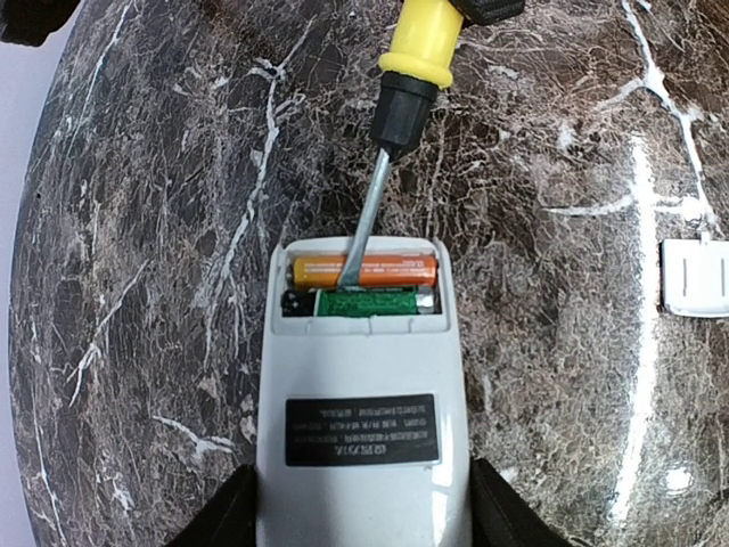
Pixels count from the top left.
### Compute the depth of the orange battery at [399, 272] in camera coordinates.
Approximately 0.113 m.

### Camera-to-small white cover at [691, 277] range?
Approximately 0.133 m.

### Distance of the surface at [665, 72] from the lens?
Approximately 0.142 m.

### Does the gap between the lens and the surface at [42, 176] exceed 0.8 m?
No.

### Find the depth of the remote control at [360, 376].
Approximately 0.095 m.

### Is the green battery at [365, 302] nearer the camera than the surface at [615, 46] is?
Yes.

